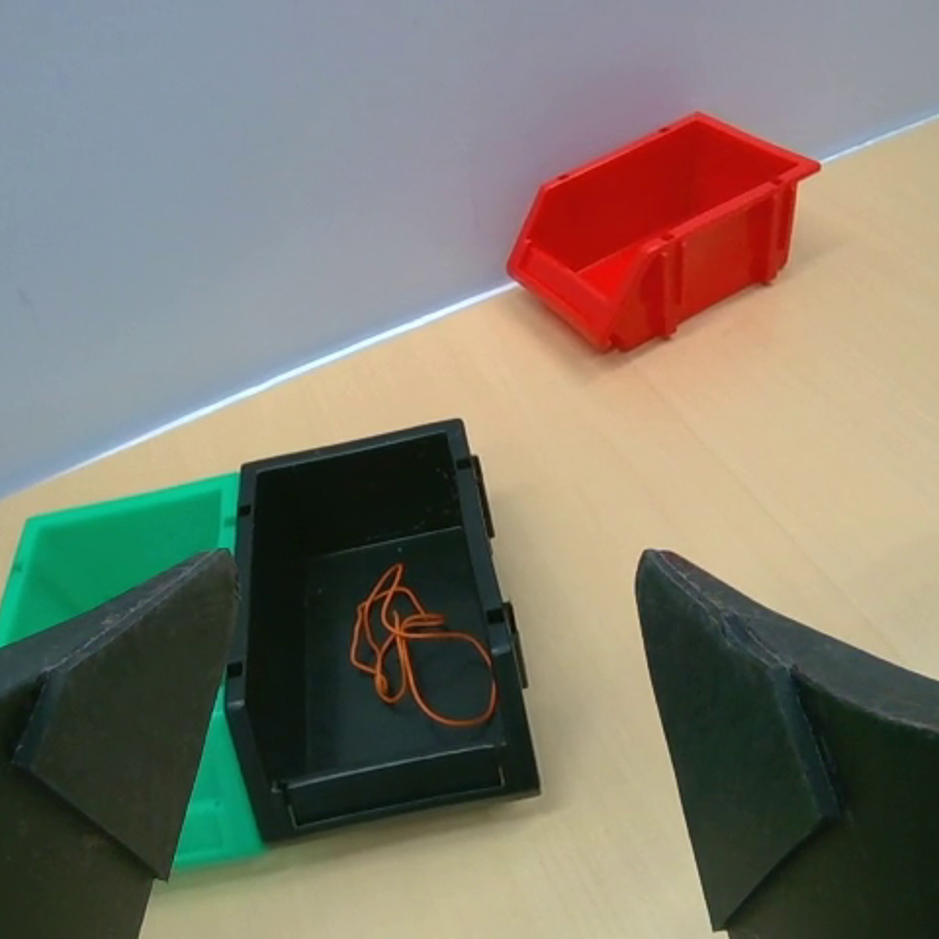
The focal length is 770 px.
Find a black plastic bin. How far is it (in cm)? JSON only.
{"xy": [323, 546], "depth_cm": 44.2}
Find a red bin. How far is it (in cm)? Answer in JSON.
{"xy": [613, 233], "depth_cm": 58.3}
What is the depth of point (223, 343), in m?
0.547
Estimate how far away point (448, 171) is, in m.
0.524
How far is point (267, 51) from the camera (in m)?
0.432
